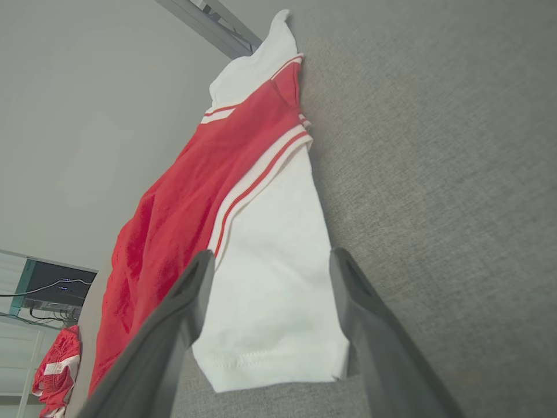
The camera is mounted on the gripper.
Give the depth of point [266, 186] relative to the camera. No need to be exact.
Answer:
Around 16 centimetres.
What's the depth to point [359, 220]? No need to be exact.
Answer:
It's 13 centimetres away.
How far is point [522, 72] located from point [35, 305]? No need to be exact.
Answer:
About 194 centimetres apart.
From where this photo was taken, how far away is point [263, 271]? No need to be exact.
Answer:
15 centimetres or so.
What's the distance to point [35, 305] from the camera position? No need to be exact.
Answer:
Somewhere near 139 centimetres.
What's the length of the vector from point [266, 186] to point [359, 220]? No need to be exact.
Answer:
Around 6 centimetres.
